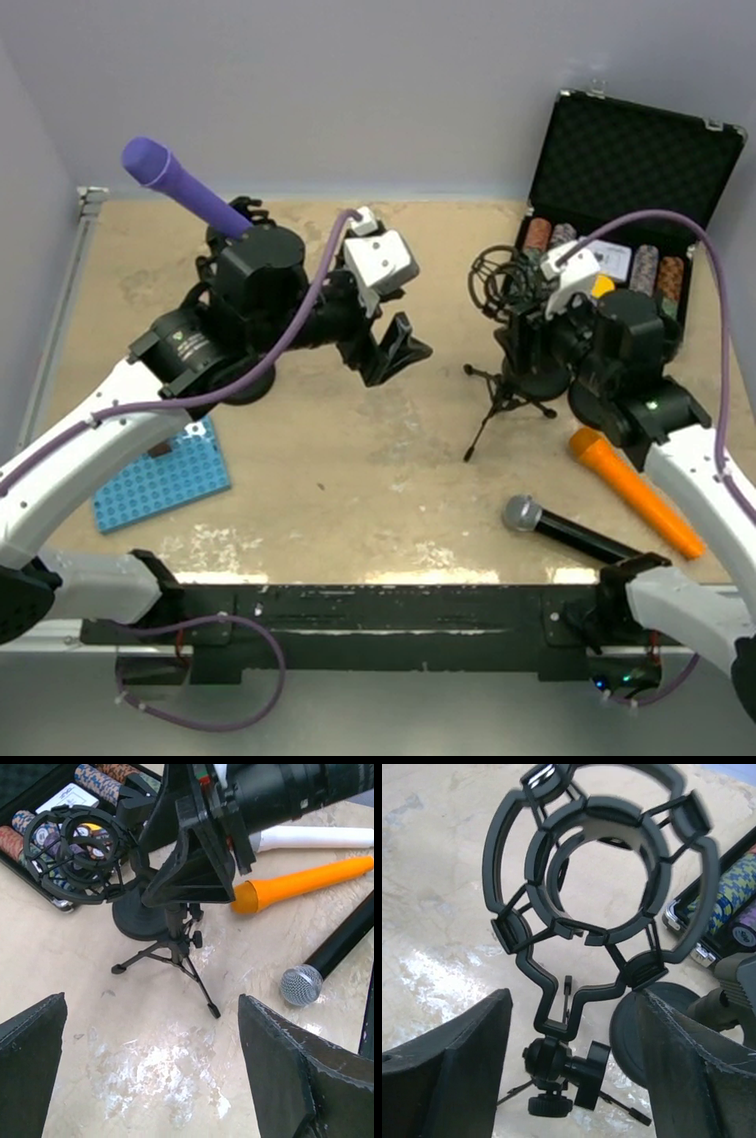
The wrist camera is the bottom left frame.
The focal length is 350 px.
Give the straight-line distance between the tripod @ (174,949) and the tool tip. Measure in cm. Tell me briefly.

The tripod @ (174,949) is 29.2 cm away.

